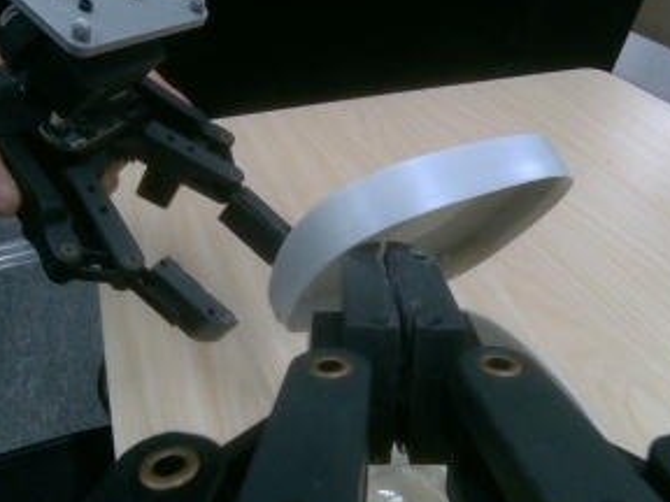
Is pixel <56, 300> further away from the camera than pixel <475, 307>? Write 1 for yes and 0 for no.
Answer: 1
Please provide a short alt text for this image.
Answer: Two black robotic grippers and a tilted, pale round object above a wooden table.
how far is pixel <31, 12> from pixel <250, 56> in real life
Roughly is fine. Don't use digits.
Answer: six hundred eighteen millimetres
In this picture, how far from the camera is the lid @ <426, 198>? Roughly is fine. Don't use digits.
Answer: one hundred eighteen millimetres
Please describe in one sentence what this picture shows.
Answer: Two black robotic grippers are positioned at a light wooden table, with a shallow, round, pale grey object resembling a lid tilted between them.
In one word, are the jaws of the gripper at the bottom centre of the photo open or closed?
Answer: Closed
